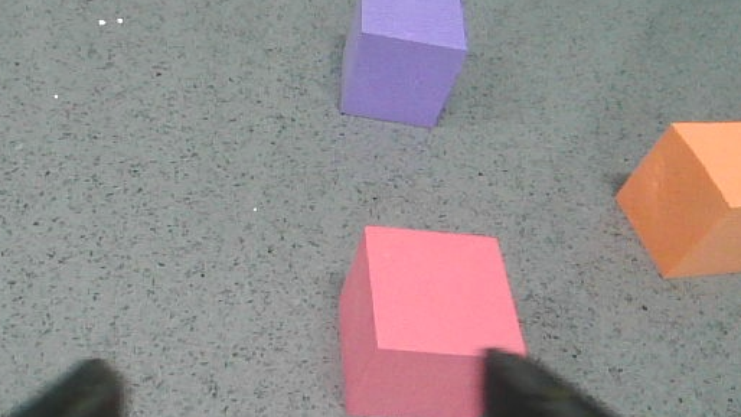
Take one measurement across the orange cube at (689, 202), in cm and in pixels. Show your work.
Physical size: about 8.2 cm
Opposite edges: (689, 123), (689, 274)
Apparent size = 274 - 123 = 151 px
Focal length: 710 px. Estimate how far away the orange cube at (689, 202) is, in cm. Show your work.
Distance from the camera = focal length * physical size / apparent size = 710 * 8.2 / 151 = 38.6 cm
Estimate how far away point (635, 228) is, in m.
0.41
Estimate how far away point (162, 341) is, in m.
0.32
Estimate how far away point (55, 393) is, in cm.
9.6
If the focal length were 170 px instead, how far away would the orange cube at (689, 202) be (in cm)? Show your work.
Distance from the camera = focal length * physical size / apparent size = 170 * 8.2 / 151 = 9.2 cm
